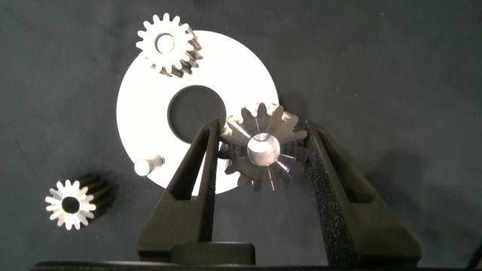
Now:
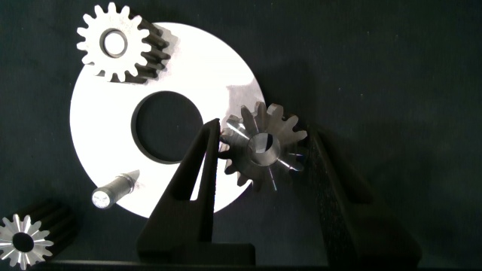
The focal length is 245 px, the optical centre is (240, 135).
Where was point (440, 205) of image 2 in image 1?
[421, 192]
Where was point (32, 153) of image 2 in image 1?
[80, 132]
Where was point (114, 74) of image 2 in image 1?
[163, 67]
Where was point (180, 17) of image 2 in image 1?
[213, 27]
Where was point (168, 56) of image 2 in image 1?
[201, 57]
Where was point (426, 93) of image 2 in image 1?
[409, 96]
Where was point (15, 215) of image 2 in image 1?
[67, 181]
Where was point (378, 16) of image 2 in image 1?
[370, 33]
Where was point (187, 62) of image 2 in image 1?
[216, 63]
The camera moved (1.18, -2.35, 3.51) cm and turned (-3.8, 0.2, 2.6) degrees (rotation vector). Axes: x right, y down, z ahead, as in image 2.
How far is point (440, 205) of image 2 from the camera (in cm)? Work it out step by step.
Match in image 1: (421, 192)
Lens distortion: small
Corrected for the turn = (421, 192) rotated by (3.8, -0.2, -2.6) degrees = (420, 167)
Parallax in y = 167 - 205 = -38 px
Pixels from centre = 167 - 135 = 32 px
Depth = (focal length * move down - pixels from centre * move ahead) / parallax = (245 * (-2.35) - 32 * 3.51) / (-38) = (-575.75 - 112.32) / (-38) = -688.07 / (-38) = 18.1 cm
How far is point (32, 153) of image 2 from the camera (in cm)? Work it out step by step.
Match in image 1: (80, 132)
Lens distortion: small
Corrected for the turn = (80, 132) rotated by (3.8, -0.2, -2.6) degrees = (78, 123)
Parallax in x = 78 - 32 = 46 px
Pixels from centre = 78 - 240 = -162 px
Depth = (focal length * move right - pixels from centre * move ahead) / parallax = (245 * 1.18 - (-162) * 3.51) / 46 = (289.1 - (-568.62)) / 46 = 857.72 / 46 = 18.6 cm
